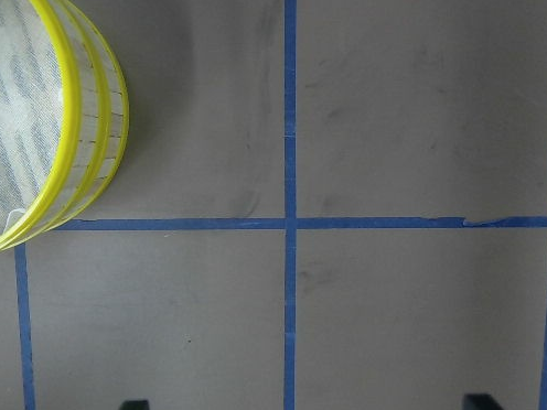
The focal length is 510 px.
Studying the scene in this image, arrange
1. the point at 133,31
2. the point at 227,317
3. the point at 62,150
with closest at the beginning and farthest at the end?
the point at 62,150 < the point at 133,31 < the point at 227,317

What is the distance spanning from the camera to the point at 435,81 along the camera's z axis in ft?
1.44

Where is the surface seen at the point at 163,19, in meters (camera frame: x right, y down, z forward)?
(-0.093, -0.157, 0.434)

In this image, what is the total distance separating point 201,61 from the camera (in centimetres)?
43.8

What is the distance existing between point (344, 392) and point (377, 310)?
0.08 metres

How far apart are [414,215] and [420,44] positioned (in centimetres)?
14.6

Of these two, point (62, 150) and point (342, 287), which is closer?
point (62, 150)

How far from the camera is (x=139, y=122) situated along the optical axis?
0.44 m

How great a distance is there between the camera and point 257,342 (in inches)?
18.32

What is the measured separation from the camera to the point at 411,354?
46.7 centimetres

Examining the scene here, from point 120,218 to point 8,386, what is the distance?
0.20 m

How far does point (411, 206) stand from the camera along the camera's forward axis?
17.78 inches

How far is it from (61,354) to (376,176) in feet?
1.08

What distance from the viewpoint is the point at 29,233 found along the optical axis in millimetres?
347

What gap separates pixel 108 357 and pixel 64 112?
0.25 meters

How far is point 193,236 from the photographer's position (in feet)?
1.49

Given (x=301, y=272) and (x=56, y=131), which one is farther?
(x=301, y=272)

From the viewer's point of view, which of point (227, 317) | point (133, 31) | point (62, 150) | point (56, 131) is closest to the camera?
point (62, 150)

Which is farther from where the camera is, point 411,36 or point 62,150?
point 411,36

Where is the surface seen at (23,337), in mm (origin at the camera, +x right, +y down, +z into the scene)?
(-231, 123, 465)

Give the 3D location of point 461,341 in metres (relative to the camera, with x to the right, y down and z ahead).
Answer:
(0.172, 0.125, 0.465)

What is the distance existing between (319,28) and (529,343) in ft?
1.12

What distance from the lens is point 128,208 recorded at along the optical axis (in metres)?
0.45
